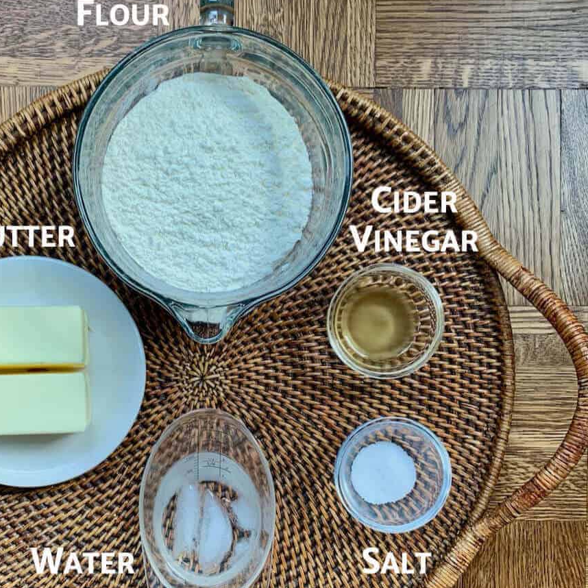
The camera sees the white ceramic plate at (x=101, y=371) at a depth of 103.0 centimetres.
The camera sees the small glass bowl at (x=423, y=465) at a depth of 103.6 centimetres.
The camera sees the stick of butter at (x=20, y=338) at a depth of 100.1 centimetres.
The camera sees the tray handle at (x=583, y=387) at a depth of 99.0 centimetres.
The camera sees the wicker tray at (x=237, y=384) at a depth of 103.8 centimetres.
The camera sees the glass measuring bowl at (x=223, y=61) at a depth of 98.1 centimetres.
